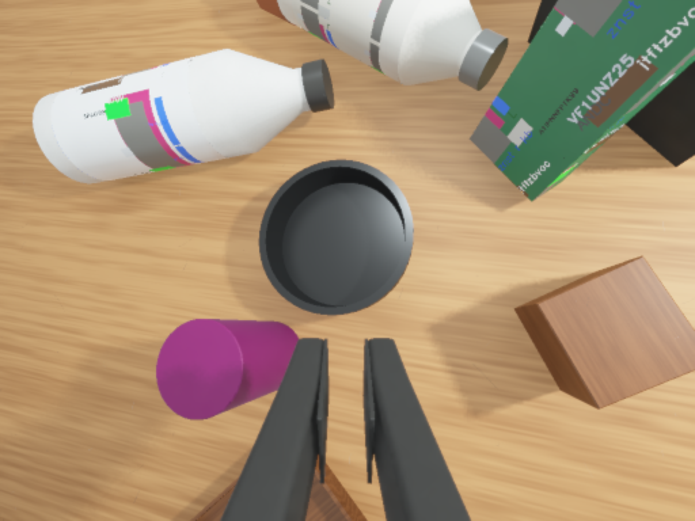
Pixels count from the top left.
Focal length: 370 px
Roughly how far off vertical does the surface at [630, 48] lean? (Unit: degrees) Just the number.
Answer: 29
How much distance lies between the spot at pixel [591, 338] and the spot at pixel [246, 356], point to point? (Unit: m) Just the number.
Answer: 0.16
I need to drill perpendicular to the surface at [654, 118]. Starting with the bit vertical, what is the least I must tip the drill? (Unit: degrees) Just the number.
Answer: 90
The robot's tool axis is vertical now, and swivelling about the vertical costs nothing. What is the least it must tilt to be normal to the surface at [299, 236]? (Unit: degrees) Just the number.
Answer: 0
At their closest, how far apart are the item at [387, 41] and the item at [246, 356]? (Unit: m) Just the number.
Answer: 0.17
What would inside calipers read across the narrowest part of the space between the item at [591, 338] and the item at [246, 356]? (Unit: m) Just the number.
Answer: 0.14
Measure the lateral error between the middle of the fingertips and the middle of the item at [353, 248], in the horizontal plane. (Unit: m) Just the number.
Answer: 0.07
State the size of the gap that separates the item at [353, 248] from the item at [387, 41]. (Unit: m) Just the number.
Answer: 0.06
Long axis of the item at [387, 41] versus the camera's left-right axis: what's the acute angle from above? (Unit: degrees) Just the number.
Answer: 39
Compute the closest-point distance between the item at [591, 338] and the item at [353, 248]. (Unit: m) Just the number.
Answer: 0.07
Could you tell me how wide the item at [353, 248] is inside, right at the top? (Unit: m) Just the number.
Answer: 0.09
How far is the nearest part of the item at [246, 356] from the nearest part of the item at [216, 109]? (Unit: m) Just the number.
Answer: 0.11
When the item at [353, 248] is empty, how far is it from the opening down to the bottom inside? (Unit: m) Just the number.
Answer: 0.02
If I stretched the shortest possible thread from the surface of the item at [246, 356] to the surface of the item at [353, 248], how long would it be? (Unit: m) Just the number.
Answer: 0.02
